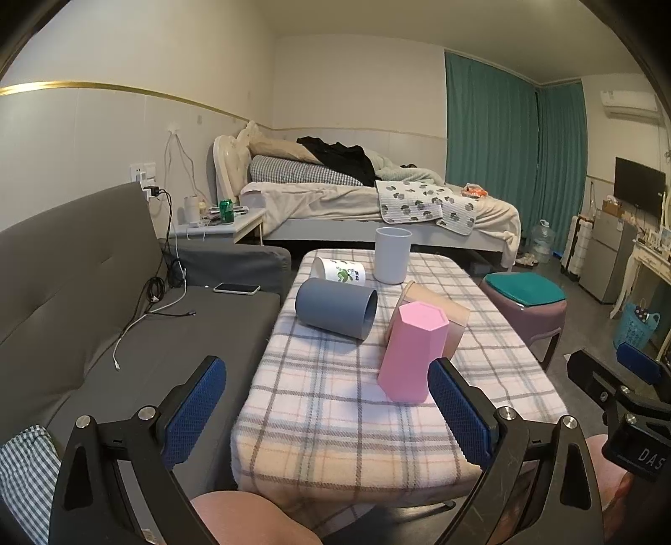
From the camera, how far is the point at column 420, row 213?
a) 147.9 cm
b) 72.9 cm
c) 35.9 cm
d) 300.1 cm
a
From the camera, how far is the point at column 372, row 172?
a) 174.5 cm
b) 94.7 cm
a
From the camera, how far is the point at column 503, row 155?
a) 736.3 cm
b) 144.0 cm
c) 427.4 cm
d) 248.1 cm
d
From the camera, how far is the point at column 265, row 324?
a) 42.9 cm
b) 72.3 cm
b
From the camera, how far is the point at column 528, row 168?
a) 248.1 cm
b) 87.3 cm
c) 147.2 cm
a
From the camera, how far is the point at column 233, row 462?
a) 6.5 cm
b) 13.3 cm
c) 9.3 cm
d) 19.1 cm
d
